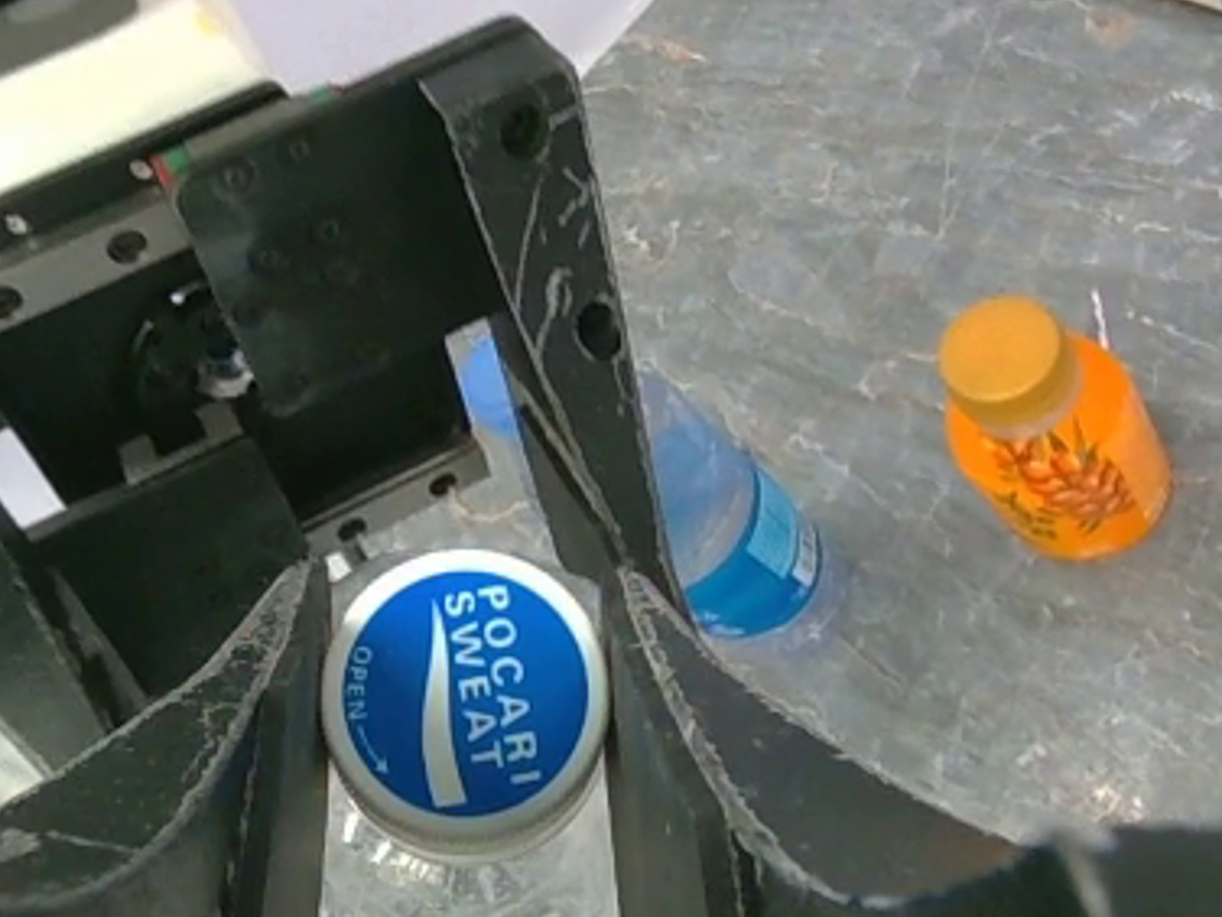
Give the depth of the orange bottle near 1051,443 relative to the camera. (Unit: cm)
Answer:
41.2 cm.
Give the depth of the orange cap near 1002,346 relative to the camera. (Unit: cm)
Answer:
40.3 cm.
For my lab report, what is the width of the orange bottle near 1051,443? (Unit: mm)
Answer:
61 mm.
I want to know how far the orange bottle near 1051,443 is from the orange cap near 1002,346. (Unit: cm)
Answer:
3.8 cm.
